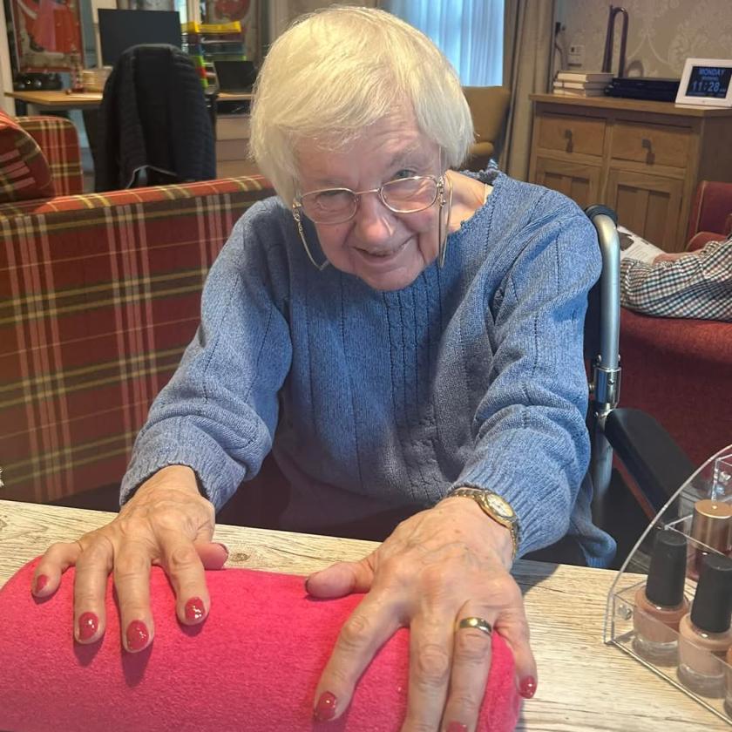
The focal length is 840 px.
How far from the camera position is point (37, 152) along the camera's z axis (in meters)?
1.69

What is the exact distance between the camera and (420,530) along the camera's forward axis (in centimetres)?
69

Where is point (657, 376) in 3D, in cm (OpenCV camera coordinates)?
(74, 3, 211)

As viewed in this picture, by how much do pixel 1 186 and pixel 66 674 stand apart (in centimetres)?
139

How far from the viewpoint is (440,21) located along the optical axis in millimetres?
5453

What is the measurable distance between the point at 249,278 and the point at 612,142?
141 inches

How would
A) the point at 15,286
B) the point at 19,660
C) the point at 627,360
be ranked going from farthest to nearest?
the point at 627,360
the point at 15,286
the point at 19,660

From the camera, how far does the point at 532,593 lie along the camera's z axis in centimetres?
73

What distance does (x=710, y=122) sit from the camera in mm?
3836

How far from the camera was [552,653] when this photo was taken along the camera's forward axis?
2.14ft

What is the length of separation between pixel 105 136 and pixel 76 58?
151 cm

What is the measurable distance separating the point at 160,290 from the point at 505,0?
12.7 ft

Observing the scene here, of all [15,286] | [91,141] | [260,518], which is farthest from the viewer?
[91,141]

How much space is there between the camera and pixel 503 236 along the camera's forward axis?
1.12 metres

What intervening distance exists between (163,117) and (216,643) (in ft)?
11.6

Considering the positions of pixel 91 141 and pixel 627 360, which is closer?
pixel 627 360

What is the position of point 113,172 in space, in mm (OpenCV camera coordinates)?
(-1189, -909, 3939)

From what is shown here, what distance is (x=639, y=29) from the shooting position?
185 inches

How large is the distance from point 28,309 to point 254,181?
0.62 metres

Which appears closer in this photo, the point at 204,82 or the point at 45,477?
the point at 45,477

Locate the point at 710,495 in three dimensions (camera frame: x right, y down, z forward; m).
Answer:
(0.30, 0.11, 0.73)

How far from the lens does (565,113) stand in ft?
14.8

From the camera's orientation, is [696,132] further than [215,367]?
Yes
